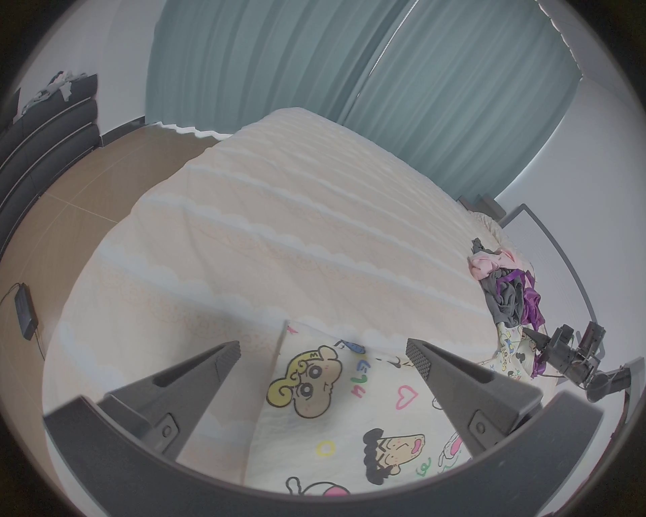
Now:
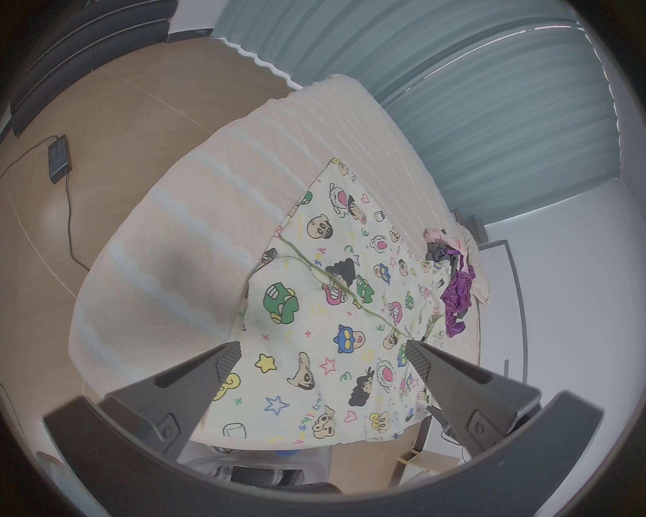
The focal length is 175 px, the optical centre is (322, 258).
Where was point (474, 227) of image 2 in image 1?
[485, 205]
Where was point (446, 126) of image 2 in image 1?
[415, 115]
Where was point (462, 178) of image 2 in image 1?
[455, 162]
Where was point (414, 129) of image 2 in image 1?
[385, 134]
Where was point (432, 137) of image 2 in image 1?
[407, 134]
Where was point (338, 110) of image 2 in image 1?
[280, 148]
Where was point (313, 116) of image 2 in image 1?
[224, 181]
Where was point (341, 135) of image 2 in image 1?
[292, 189]
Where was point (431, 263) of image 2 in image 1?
[506, 326]
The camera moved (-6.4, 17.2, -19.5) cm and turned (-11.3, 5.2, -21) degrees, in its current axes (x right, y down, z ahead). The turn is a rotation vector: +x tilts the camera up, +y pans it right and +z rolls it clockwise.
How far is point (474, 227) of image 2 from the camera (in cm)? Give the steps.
In image 1: (485, 205)
Lens distortion: too large to triangulate
Estimated depth ≈ 164.0 cm
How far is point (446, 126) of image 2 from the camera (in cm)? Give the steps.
In image 1: (415, 115)
Lens distortion: too large to triangulate
Estimated depth ≈ 99.8 cm
